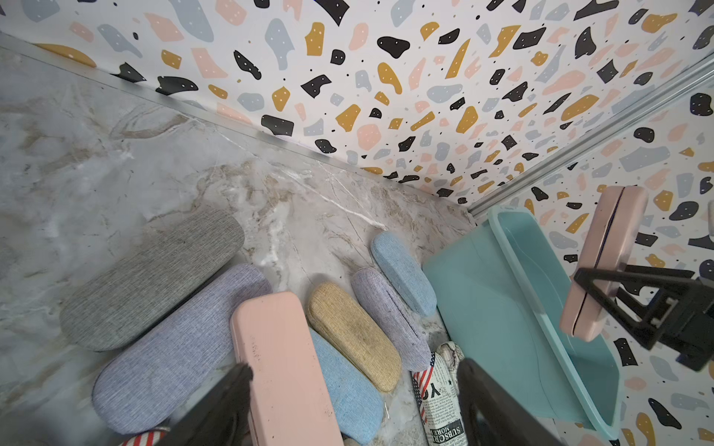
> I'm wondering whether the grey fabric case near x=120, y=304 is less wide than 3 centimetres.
no
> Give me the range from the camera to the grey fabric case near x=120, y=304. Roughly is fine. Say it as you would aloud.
twenty centimetres
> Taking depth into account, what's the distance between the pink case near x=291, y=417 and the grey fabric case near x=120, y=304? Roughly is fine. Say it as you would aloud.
seventeen centimetres
